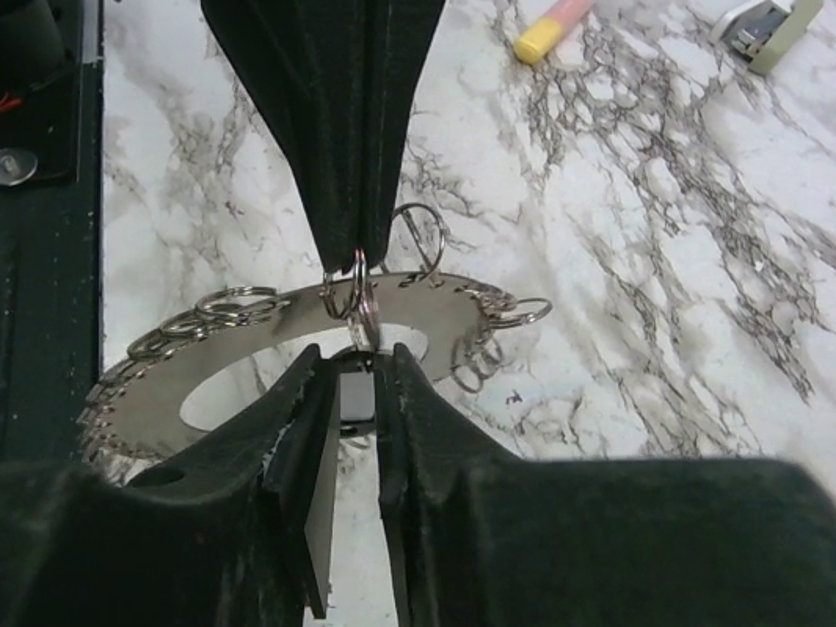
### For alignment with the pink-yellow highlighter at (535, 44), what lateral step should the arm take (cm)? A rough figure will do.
Centering the tool tip on the pink-yellow highlighter at (535, 44) calls for a sideways translation of 12 cm right.

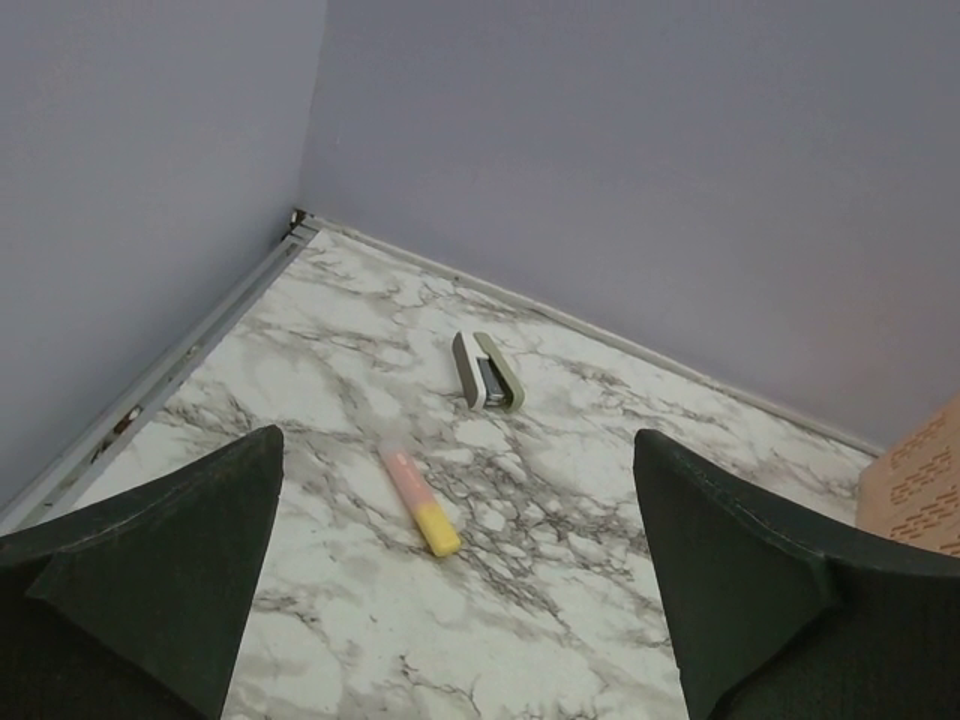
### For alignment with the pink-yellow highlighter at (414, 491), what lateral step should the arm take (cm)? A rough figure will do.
Centering the tool tip on the pink-yellow highlighter at (414, 491) calls for a sideways translation of 5 cm left.

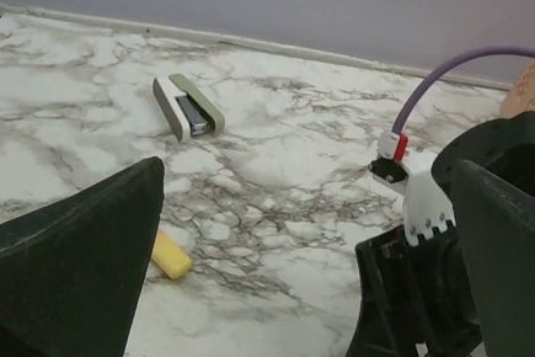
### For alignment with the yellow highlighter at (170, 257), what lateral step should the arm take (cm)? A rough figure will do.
Centering the tool tip on the yellow highlighter at (170, 257) calls for a sideways translation of 14 cm left.

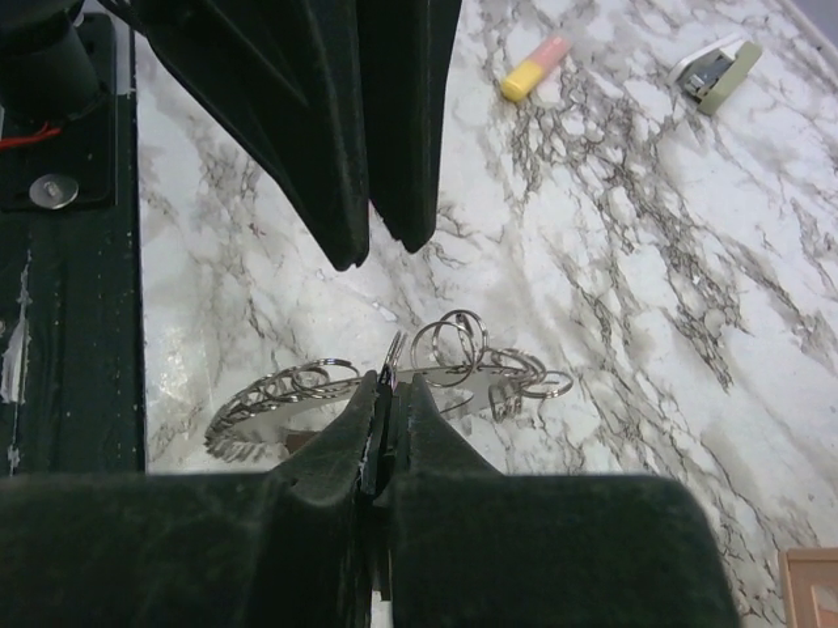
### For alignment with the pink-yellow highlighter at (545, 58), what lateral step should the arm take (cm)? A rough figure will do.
Centering the tool tip on the pink-yellow highlighter at (545, 58) calls for a sideways translation of 12 cm right.

